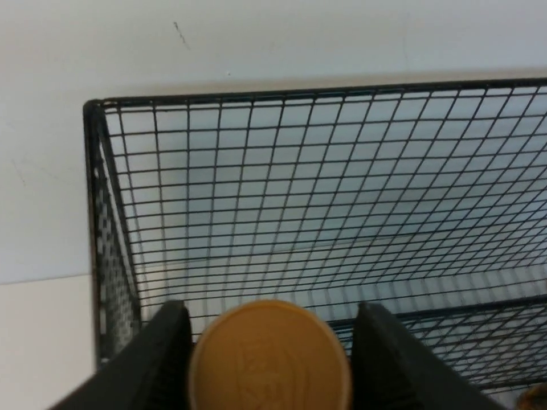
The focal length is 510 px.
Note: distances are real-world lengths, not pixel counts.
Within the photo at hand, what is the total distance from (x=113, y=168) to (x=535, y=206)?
1.091 ft

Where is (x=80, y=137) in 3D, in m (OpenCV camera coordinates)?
(-0.106, -0.037, 0.281)

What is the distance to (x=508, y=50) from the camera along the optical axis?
29.2cm

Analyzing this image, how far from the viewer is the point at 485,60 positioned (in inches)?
11.57

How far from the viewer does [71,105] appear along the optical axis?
10.25 inches

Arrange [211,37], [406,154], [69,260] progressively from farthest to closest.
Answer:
1. [69,260]
2. [406,154]
3. [211,37]

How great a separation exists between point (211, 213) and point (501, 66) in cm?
20.1

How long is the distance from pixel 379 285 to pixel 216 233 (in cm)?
15.7

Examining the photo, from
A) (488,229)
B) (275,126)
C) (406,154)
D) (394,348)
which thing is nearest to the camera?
(394,348)

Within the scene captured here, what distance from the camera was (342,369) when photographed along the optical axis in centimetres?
9.1

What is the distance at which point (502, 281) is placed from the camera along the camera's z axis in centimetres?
45.8

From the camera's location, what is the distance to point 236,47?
0.822ft

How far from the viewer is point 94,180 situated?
19.8cm

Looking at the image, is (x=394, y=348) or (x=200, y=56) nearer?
(x=394, y=348)

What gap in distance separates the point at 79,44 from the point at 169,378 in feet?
0.613

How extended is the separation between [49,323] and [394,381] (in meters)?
0.362

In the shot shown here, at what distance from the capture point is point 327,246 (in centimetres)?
43.0

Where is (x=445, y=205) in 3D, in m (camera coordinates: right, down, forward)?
(0.134, 0.000, 0.403)

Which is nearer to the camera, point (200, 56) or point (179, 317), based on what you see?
point (179, 317)

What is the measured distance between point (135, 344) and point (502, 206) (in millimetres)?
380

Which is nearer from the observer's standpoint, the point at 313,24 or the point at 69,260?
the point at 313,24

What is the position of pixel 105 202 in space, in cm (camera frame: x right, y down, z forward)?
(-7.2, -0.1, 21.9)

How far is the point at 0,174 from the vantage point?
29.3 cm
